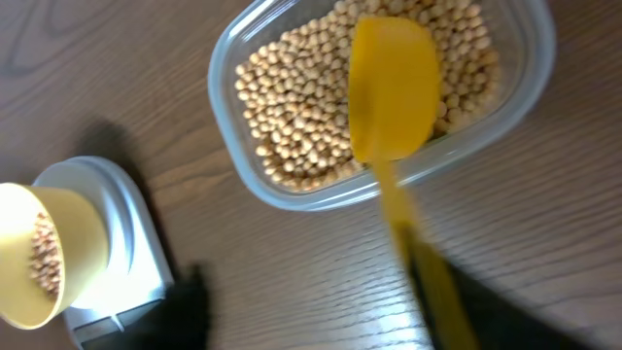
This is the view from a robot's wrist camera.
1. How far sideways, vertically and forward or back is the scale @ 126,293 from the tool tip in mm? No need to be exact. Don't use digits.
One hundred seventy-two millimetres left, then one hundred fifty-four millimetres down, then one hundred forty-eight millimetres forward.
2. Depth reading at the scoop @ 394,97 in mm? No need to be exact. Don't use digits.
One hundred thirty-two millimetres.
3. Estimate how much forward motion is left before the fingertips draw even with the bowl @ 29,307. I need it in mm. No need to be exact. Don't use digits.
One hundred twenty-five millimetres.
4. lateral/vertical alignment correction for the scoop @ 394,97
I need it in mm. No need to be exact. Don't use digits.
Thirty-six millimetres right, then forty-five millimetres up.
